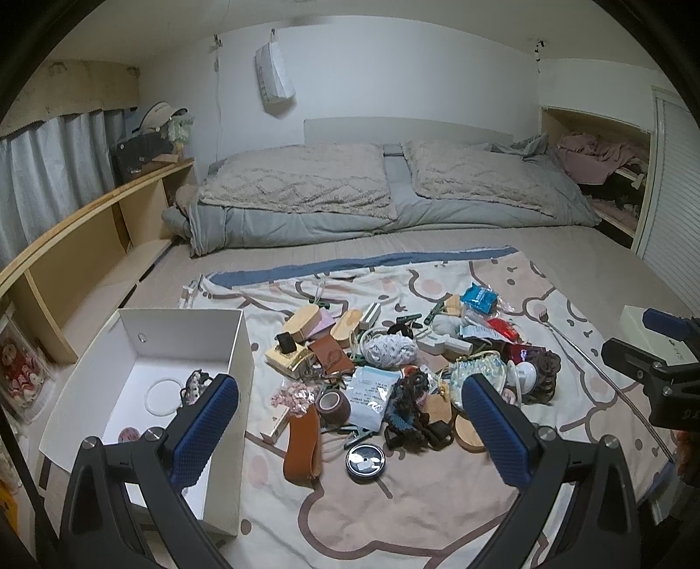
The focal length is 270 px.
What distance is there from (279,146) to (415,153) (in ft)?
1.98

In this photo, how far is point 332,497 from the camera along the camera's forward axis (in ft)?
0.83

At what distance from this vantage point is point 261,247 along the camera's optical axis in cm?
83.4

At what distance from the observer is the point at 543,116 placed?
98.8cm

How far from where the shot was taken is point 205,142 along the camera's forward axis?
0.97 metres

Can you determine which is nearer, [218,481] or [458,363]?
[218,481]

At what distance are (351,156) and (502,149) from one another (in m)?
0.82

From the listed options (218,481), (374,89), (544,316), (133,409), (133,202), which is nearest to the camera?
(218,481)

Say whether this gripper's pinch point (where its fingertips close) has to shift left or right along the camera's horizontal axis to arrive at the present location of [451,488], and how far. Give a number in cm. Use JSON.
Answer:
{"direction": "right", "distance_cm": 12.3}

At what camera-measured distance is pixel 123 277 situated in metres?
0.65

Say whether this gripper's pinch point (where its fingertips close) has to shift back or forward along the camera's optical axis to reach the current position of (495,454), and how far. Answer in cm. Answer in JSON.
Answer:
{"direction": "back", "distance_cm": 5.7}

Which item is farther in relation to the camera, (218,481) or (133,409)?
(133,409)

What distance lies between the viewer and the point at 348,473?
0.916ft

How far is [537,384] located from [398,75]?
1310mm

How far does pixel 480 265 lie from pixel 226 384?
678 millimetres

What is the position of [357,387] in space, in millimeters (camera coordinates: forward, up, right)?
(370, -124, 13)

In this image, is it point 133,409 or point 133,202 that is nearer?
point 133,409

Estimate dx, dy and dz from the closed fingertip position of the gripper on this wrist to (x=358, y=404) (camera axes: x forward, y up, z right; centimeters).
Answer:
(21.6, -10.7, 1.4)

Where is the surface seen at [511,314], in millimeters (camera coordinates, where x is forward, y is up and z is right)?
(502, -30, 350)

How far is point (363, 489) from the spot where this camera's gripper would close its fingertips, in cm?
22.9

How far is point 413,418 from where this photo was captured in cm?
30.5

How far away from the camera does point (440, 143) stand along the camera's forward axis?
0.99 meters

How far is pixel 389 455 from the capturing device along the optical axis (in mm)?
296

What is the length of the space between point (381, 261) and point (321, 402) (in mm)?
424

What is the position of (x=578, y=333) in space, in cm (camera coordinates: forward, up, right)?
(41.9, -7.1, 49.7)

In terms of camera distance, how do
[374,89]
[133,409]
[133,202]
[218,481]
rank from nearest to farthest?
[218,481] → [133,409] → [133,202] → [374,89]

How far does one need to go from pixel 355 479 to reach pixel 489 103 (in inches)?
64.06
